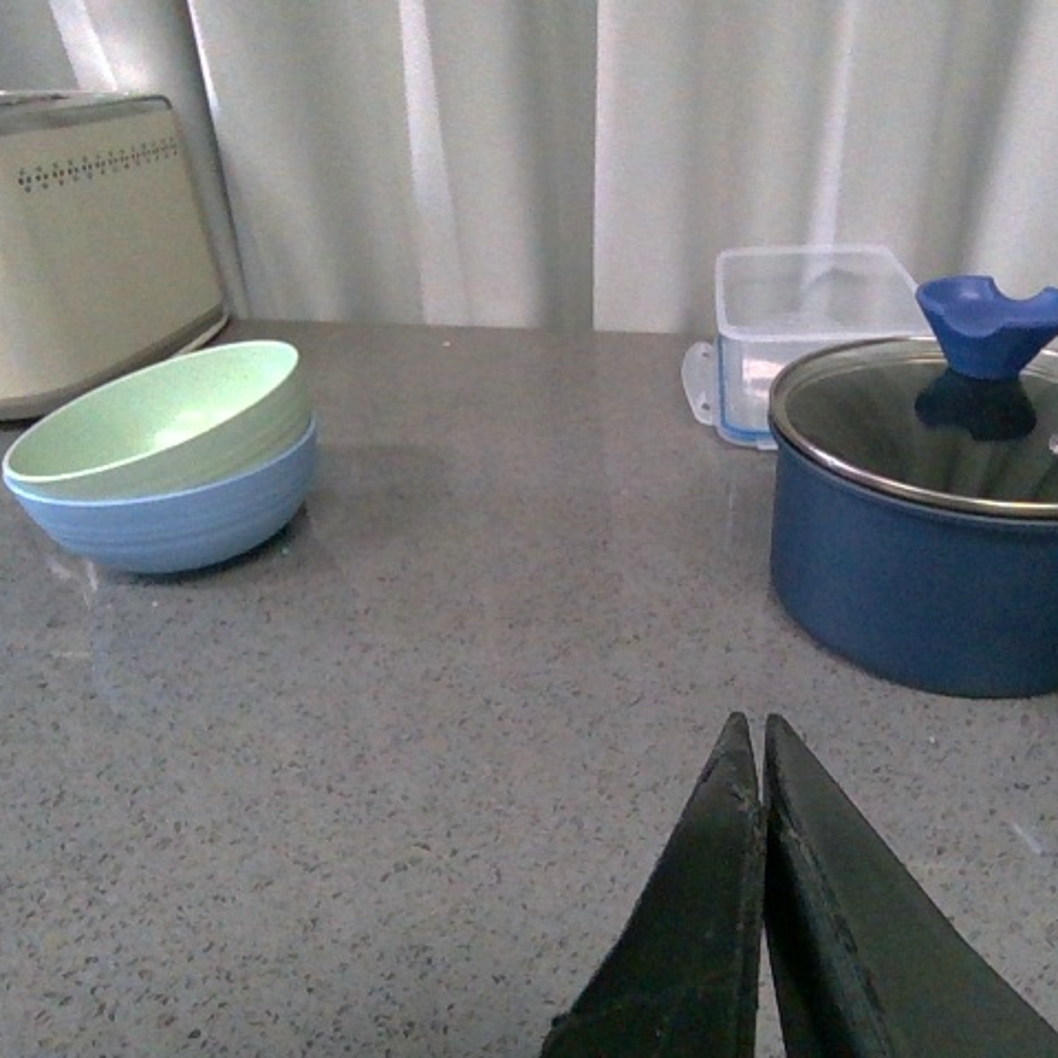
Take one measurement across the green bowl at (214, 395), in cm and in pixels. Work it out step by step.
Real span: about 13.5 cm
Opposite edges: (6, 471), (305, 389)
Span in the image = sqrt((305 - 6)^2 + (471 - 389)^2) = 310 px
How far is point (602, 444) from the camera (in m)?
0.559
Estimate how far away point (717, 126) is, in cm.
67.3
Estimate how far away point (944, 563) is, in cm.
31.5
